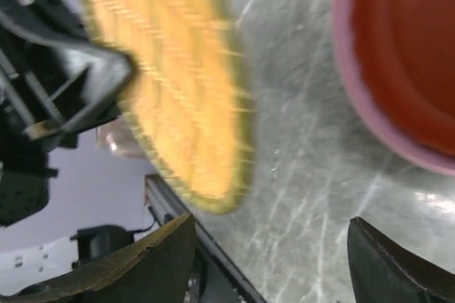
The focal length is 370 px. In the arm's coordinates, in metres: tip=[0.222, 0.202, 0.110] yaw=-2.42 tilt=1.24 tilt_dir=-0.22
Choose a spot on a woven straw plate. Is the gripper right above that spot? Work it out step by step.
Woven straw plate: pixel (158, 8)
Spot straight below the gripper: (431, 212)
Error right in the image: about -0.056 m
Error up in the image: about 0.104 m
Image right, in the arm's axes = (cos(yaw), sin(yaw)) = (cos(-2.42), sin(-2.42)) = (-0.751, -0.661)
Image up, in the arm's axes = (-sin(yaw), cos(yaw)) = (0.661, -0.751)
Move = error right * image right + error up * image up = -0.056 * (-0.751, -0.661) + 0.104 * (0.661, -0.751) = (0.111, -0.041) m
New position = tip + move = (0.222, 0.202) + (0.111, -0.041) = (0.333, 0.161) m
Distance to move = sqrt(0.111^2 + (-0.041)^2) = 0.118 m
Lined up (within 0.02 m)? 0.118 >= 0.02, so no
